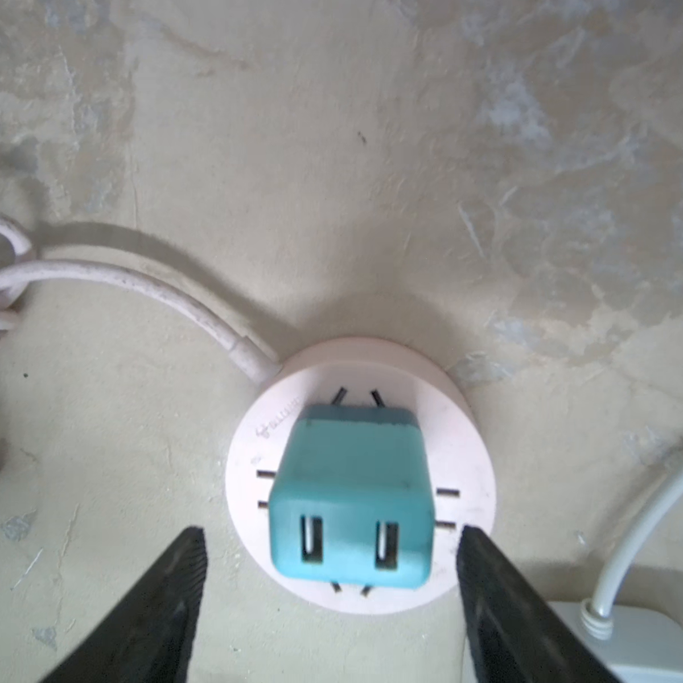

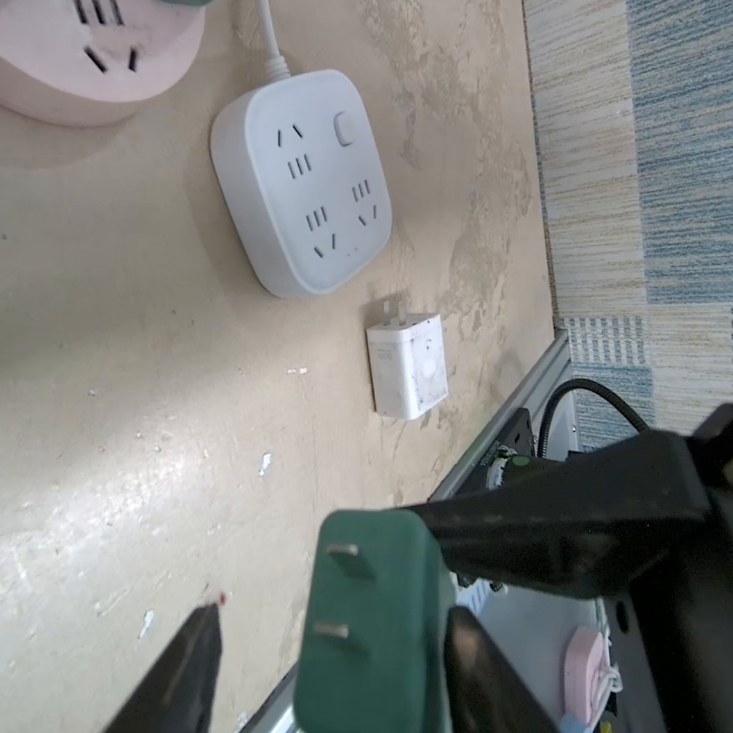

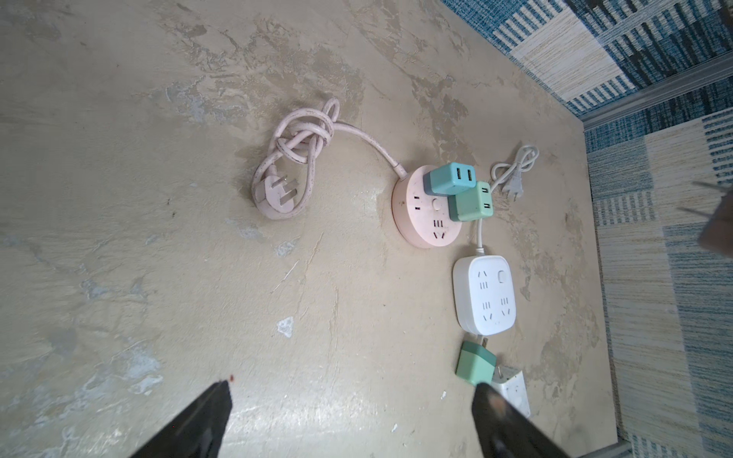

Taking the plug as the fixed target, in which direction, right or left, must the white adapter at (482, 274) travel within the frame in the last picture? Left
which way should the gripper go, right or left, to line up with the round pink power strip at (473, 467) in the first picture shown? Right
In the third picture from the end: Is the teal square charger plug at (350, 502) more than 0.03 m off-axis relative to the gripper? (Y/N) N
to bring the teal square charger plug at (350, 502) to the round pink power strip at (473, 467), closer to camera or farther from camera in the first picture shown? Farther
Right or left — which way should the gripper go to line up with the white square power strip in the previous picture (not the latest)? Left
